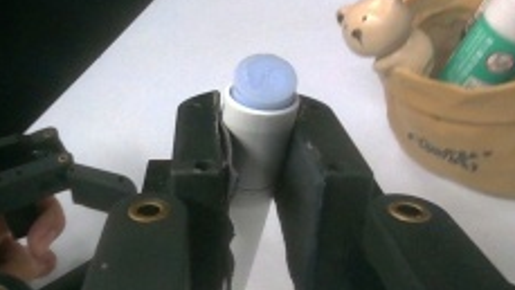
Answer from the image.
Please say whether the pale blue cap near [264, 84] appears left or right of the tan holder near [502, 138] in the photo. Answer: Left.
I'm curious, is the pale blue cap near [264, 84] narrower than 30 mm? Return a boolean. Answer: True
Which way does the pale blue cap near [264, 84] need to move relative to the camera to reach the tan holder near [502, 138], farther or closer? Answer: Farther.
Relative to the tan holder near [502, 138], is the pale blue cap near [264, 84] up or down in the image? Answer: Up.
